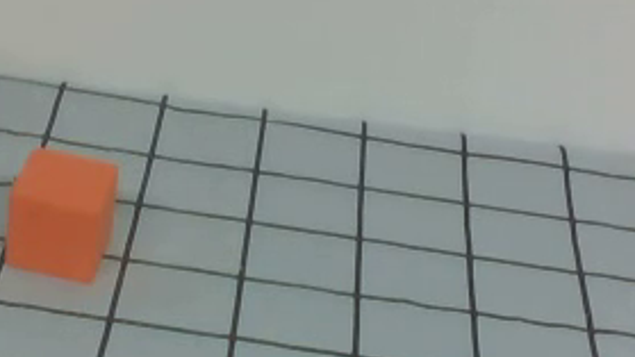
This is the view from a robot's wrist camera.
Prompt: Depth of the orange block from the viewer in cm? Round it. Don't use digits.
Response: Fifty-four centimetres.

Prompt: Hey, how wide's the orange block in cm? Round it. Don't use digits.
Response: Four centimetres.

